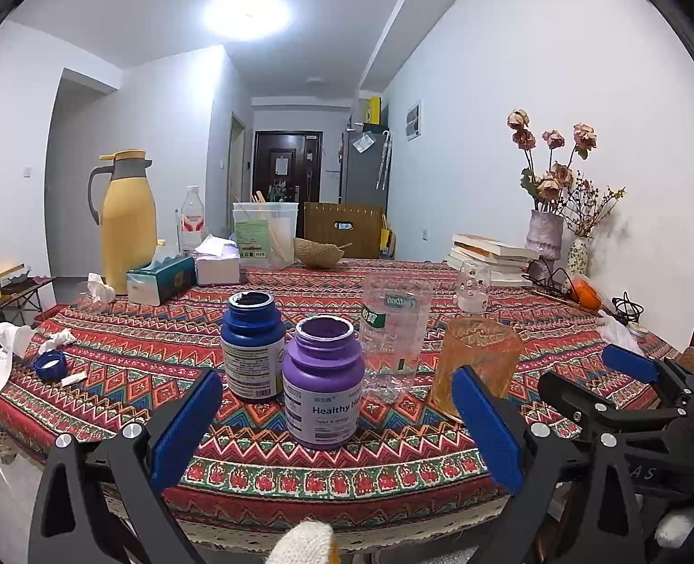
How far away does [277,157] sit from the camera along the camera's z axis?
4537 mm

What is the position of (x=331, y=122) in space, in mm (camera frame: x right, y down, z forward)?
(-251, -2779, 4439)

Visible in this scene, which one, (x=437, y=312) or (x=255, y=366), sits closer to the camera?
(x=255, y=366)

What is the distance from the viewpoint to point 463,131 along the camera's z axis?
1.494m

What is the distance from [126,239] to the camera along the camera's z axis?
455mm

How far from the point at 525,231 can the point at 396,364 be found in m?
1.131

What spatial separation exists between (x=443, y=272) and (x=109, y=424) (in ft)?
2.827

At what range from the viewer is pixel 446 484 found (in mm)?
172

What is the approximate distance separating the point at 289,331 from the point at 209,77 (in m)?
3.176

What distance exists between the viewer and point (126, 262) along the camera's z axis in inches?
18.21

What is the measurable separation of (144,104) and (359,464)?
3668mm

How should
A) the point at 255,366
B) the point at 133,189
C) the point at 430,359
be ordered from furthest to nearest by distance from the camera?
the point at 133,189
the point at 430,359
the point at 255,366

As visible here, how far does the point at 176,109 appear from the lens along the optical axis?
223.0 cm

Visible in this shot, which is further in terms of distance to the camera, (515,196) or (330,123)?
(330,123)

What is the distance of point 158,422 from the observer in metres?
0.068

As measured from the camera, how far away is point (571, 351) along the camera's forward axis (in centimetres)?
37.2

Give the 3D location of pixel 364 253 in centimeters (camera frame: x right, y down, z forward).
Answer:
(8.5, -14.2, 141.2)

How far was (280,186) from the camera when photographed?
469.4cm

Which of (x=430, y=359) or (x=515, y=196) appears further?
(x=515, y=196)

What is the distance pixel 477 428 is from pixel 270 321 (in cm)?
19.7

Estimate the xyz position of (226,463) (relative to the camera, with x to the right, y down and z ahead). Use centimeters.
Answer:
(-9.2, 14.1, 17.5)

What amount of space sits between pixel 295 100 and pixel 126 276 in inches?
187.59

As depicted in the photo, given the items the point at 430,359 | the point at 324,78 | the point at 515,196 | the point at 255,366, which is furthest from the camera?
the point at 324,78
